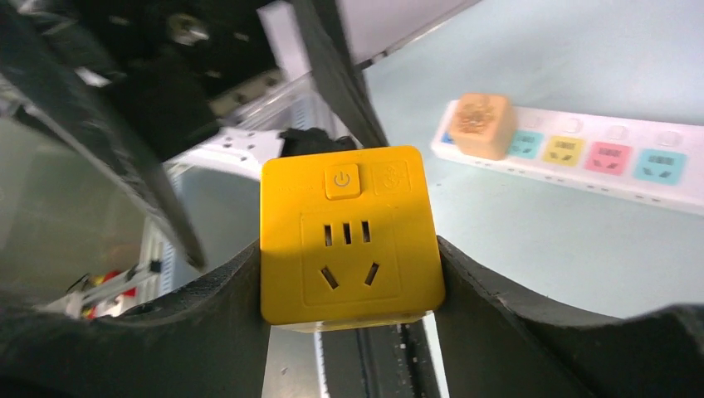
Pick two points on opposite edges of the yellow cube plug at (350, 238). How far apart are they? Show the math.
Actual size ≈ 5.7 cm
Edge pixels: (261, 248), (434, 230)
Size in the image = √((434 - 261)² + (248 - 230)²) = 174 px
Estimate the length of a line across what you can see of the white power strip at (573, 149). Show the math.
Actual size ≈ 8.0 cm
Edge pixels: (566, 185), (580, 115)
Size in the image = √((580 - 566)² + (185 - 115)²) = 71 px
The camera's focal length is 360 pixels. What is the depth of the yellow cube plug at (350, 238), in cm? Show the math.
Distance = focal length × actual size / size in the image = 360 × 5.7 / 174 = 11.8 cm
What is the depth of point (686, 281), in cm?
32.1
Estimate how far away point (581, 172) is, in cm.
37.1
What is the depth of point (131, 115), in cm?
16.9
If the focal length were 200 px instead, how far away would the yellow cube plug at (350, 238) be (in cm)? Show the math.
Distance = focal length × actual size / size in the image = 200 × 5.7 / 174 = 6.6 cm
